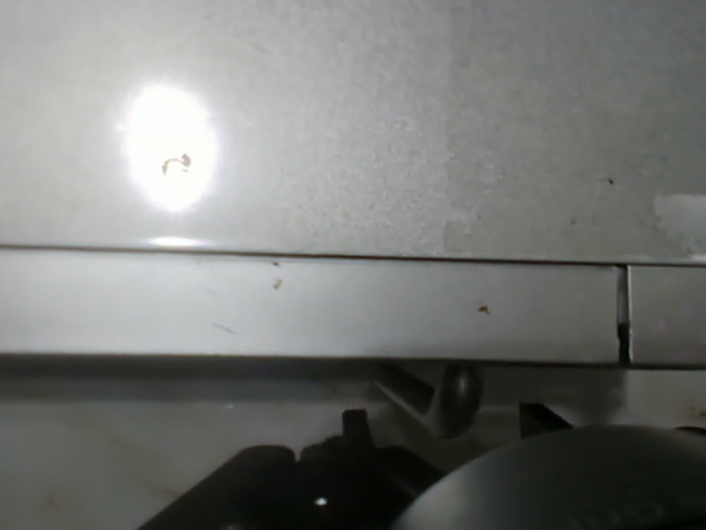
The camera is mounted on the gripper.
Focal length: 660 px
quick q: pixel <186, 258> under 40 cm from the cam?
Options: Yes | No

Yes

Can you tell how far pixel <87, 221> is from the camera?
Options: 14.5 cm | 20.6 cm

14.5 cm

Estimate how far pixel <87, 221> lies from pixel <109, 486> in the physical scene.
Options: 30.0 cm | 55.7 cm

30.0 cm

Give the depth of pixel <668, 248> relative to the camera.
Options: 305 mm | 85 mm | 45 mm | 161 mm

161 mm

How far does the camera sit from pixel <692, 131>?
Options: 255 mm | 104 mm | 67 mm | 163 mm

163 mm

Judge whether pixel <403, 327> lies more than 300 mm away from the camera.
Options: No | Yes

No

